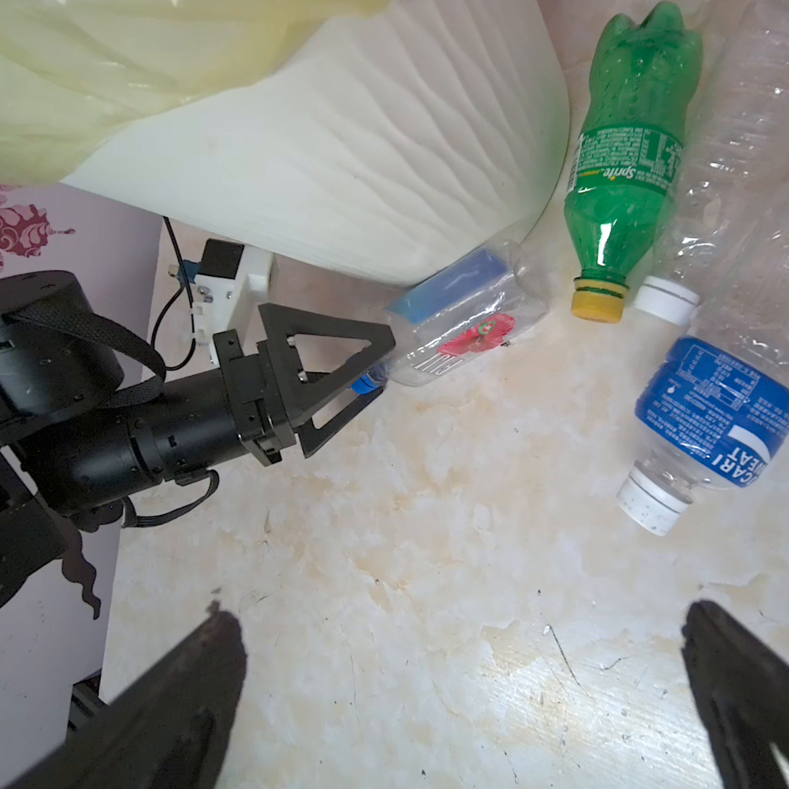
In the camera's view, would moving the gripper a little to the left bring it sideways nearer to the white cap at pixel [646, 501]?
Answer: no
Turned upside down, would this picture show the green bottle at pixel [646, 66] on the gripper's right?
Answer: no
